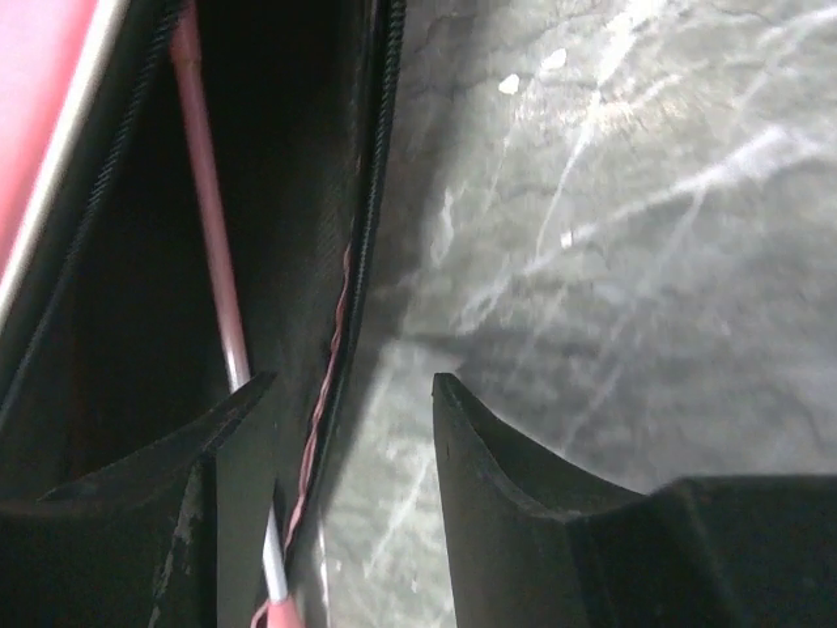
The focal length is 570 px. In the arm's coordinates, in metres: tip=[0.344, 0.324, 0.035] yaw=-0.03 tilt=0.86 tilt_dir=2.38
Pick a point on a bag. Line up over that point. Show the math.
Bag: at (110, 471)
Spot straight below the gripper: (404, 357)
Gap right in the image ≈ 0.017 m, ignoring height (the point only appears left of the landing spot because of the viewpoint)
Gap up in the image ≈ 0.018 m, ignoring height (the point only appears below the landing spot because of the viewpoint)
Image right, in the arm's axes = (cos(yaw), sin(yaw)) = (cos(-0.03), sin(-0.03)) = (1.000, -0.030)
Image up, in the arm's axes = (-sin(yaw), cos(yaw)) = (0.030, 1.000)
Move = gap right × image right + gap up × image up = 0.017 × (1.000, -0.030) + 0.018 × (0.030, 1.000) = (0.018, 0.017) m
Target = tip + move = (0.344, 0.324) + (0.018, 0.017) = (0.362, 0.341) m
Length of the move = √(0.018² + 0.017²) = 0.025 m
Lined up before moving (within 0.02 m)? 0.025 ≥ 0.02, so no
